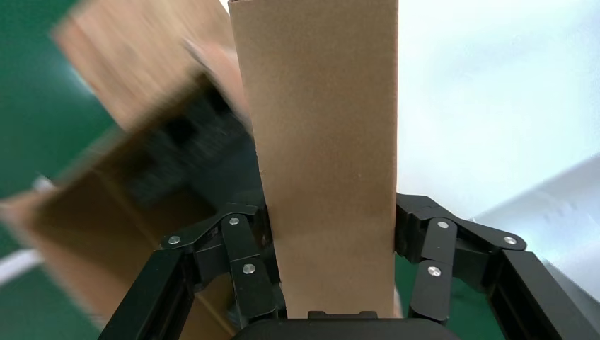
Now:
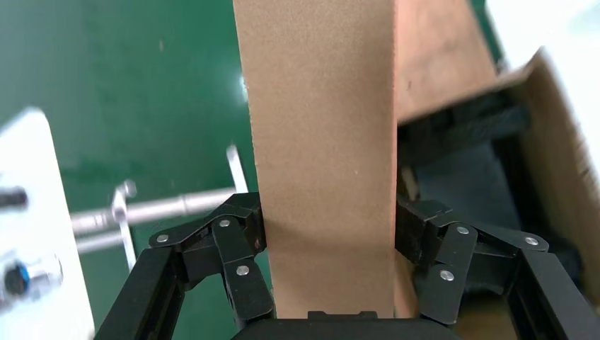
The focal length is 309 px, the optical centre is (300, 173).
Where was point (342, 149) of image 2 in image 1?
moved
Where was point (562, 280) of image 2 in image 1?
on the gripper
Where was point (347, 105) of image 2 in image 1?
moved
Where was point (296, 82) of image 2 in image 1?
moved
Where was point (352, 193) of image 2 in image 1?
moved
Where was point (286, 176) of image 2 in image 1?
moved
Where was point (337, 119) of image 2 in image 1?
moved
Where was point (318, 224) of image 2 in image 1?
moved
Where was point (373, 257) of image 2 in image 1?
moved
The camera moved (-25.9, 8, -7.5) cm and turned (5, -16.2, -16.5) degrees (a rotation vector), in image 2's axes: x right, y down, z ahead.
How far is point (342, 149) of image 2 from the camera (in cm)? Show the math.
Match in image 1: it moved, so can't triangulate
Depth ≈ 11.6 cm
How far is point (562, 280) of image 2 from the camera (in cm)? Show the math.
Match in image 1: it moves with the camera, so can't triangulate
Depth ≈ 8.8 cm
